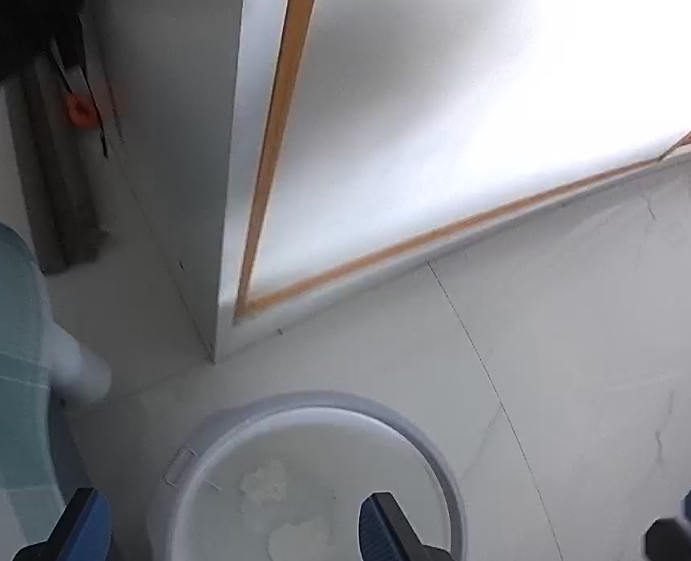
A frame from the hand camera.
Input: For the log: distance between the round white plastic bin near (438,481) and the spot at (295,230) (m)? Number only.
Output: 0.179
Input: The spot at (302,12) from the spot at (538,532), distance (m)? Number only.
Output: 0.597
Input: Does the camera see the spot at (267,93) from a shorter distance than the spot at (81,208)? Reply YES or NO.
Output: YES
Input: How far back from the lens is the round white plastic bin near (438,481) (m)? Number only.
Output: 0.291
